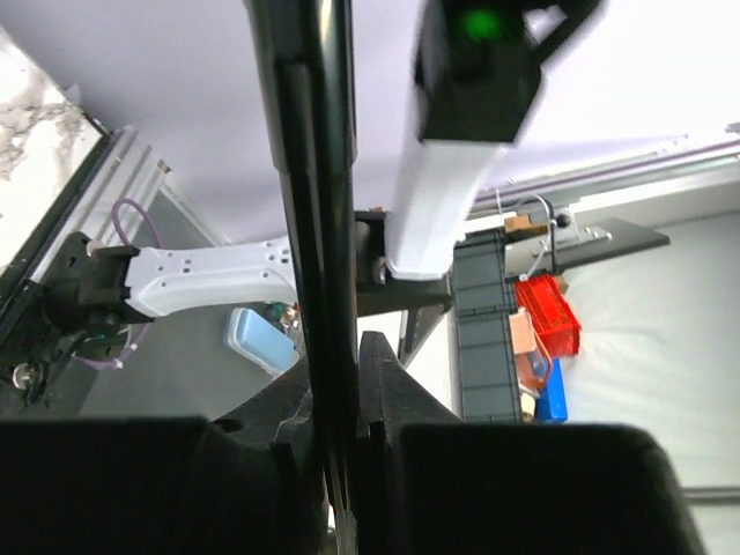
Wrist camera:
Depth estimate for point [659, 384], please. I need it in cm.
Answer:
238.4 centimetres
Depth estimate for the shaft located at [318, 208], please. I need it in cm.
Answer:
6.3 centimetres
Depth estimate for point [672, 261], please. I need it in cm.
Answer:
271.7 centimetres
